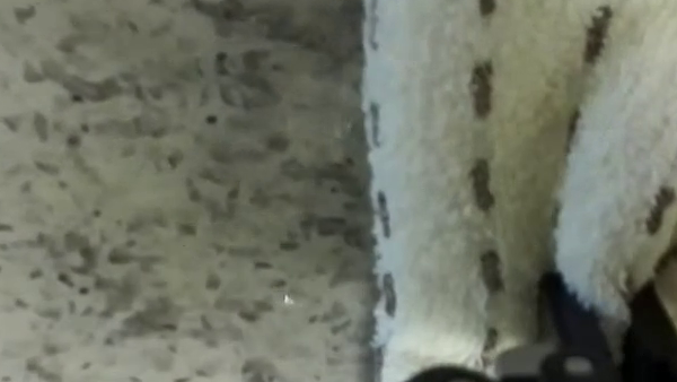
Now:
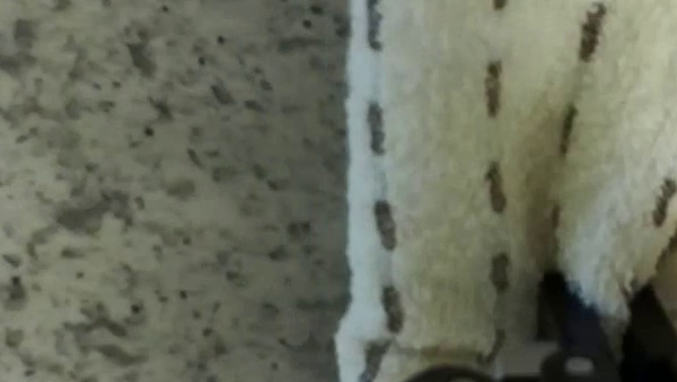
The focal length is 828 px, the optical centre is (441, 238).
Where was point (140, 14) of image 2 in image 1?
out of view
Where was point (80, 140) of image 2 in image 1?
out of view
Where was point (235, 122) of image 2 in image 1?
out of view
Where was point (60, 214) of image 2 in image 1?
out of view
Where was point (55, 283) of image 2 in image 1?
out of view
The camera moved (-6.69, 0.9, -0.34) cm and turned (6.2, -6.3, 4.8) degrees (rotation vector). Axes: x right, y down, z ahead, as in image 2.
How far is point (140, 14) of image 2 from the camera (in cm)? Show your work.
In image 1: out of view, so can't triangulate
Depth by eye ≈ 17.3 cm
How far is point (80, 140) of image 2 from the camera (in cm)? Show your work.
In image 1: out of view, so can't triangulate
Depth by eye ≈ 17.7 cm
